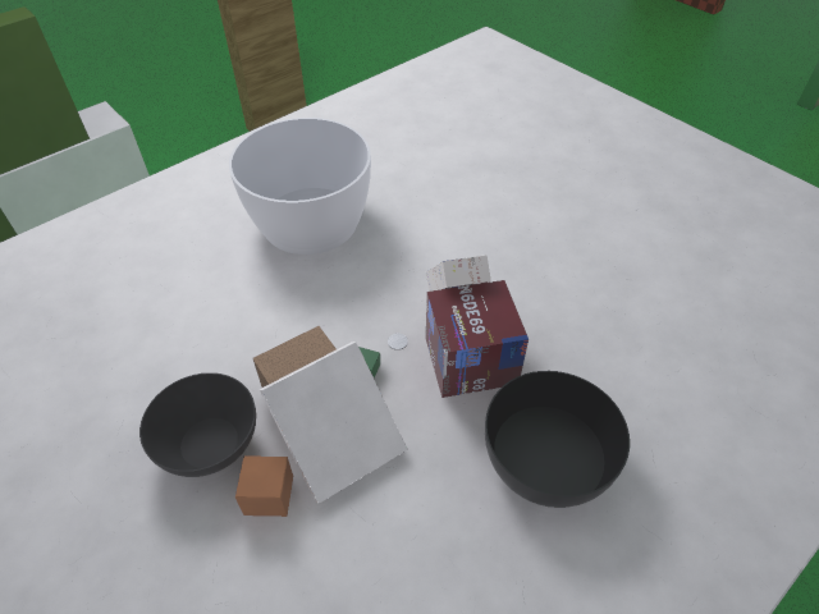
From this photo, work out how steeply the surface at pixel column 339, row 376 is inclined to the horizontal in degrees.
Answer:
40
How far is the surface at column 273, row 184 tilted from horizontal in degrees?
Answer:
72
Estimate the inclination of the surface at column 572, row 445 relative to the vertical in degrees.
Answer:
90
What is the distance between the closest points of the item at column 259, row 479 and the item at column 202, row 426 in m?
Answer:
0.006
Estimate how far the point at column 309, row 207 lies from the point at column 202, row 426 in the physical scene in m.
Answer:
0.288
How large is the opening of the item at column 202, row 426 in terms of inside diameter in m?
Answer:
0.113
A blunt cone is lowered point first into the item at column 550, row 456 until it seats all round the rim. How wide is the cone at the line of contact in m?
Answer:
0.139
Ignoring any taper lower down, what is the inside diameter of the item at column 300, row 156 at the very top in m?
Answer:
0.179
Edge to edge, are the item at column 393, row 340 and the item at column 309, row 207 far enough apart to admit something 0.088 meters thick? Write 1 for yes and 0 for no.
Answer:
1
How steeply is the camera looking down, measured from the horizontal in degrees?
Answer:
49
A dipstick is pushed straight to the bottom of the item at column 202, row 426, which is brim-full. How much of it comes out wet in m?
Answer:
0.047
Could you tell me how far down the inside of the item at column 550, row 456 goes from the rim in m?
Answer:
0.050
